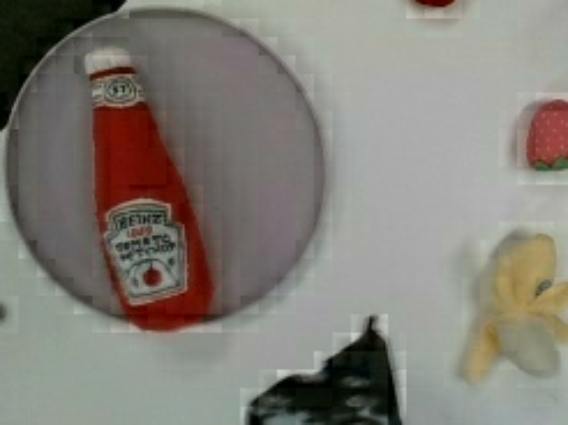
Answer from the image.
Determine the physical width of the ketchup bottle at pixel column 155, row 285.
6.3 cm
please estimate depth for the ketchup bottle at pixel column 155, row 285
53.0 cm
